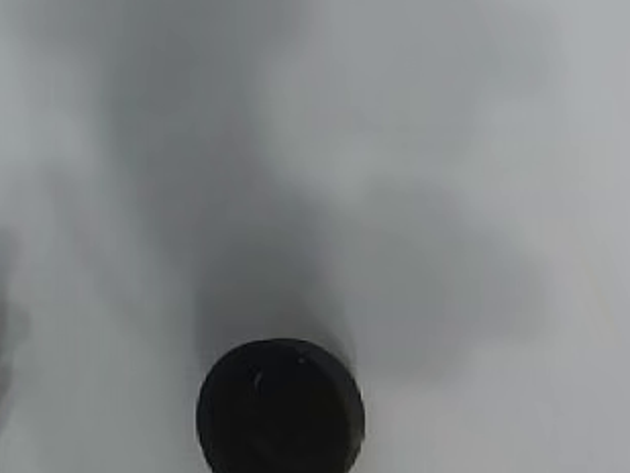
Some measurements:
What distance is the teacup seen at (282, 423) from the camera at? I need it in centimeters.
From where the picture was taken, the teacup seen at (282, 423) is about 32.4 cm away.

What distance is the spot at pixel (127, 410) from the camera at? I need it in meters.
Relative to the camera, the spot at pixel (127, 410) sits at a depth of 0.366 m.

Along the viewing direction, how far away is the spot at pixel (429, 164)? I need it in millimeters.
In camera coordinates, the spot at pixel (429, 164) has a depth of 326 mm.

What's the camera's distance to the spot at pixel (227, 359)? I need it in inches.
The z-distance from the camera to the spot at pixel (227, 359) is 12.3 in.

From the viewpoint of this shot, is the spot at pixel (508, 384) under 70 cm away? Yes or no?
yes

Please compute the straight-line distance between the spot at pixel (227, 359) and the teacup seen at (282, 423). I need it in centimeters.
The real-world distance between the spot at pixel (227, 359) and the teacup seen at (282, 423) is approximately 3.0 cm.

